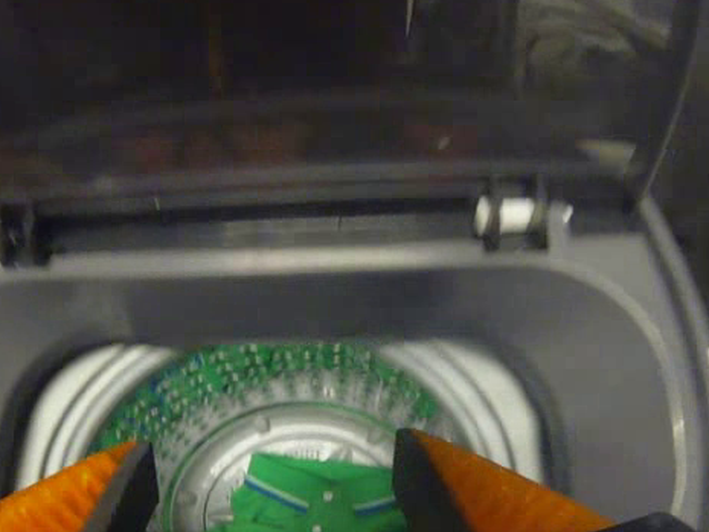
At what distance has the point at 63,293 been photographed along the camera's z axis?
0.631ft

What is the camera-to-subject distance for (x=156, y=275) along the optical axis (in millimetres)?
192

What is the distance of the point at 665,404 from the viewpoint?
151 mm

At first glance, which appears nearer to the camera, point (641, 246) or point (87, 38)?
point (87, 38)

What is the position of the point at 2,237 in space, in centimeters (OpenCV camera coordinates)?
(-15.4, -1.3, 17.6)

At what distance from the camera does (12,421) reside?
19.9 centimetres

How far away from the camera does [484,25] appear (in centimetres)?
16.1

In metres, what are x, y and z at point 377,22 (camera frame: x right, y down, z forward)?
(0.012, -0.100, 0.158)

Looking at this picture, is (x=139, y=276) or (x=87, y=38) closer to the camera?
(x=87, y=38)

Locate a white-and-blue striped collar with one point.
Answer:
[278,493]

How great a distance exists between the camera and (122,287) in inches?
7.69

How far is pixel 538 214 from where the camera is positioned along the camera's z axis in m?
0.21

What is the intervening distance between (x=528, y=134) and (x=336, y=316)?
129 millimetres

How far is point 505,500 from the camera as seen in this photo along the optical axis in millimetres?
110

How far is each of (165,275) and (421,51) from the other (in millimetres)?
146

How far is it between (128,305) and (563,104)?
22.1cm

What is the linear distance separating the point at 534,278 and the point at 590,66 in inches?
4.23
